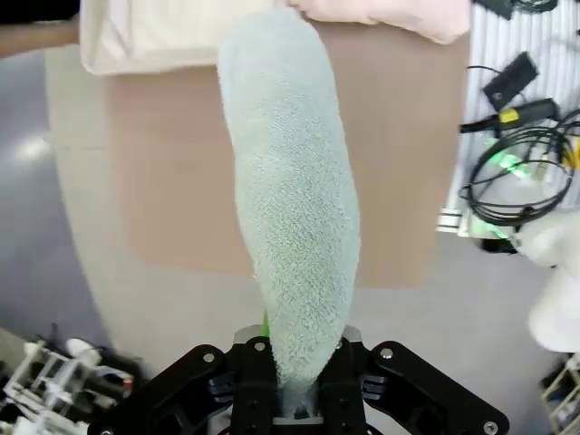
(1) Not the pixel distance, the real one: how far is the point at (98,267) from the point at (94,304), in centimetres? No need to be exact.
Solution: 39 centimetres.
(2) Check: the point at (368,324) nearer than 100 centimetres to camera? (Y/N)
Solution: N.
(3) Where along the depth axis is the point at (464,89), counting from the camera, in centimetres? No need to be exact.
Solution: 43 centimetres.
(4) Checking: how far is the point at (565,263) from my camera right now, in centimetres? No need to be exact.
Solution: 35 centimetres.
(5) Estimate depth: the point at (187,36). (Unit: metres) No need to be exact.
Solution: 0.43 metres.
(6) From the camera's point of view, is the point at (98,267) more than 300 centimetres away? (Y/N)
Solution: N.
